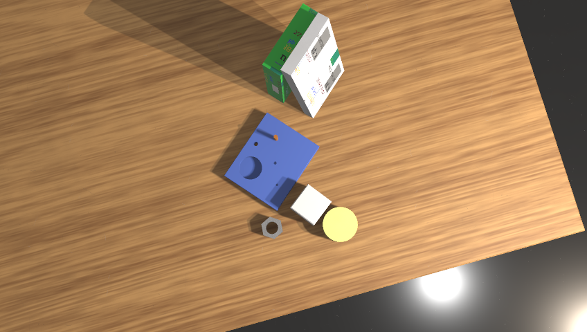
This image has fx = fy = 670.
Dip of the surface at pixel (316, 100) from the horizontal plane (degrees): 78
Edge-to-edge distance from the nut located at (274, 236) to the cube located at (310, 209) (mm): 25
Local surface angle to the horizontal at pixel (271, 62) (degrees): 0
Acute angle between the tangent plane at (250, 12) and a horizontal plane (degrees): 0
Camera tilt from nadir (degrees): 7
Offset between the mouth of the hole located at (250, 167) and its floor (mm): 11
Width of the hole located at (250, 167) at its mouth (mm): 39
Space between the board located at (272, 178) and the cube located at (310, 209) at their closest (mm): 17
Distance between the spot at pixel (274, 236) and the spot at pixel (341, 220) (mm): 113
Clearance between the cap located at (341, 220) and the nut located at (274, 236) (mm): 66
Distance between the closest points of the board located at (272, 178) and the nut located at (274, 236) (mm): 13
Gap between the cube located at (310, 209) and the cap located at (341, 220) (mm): 5
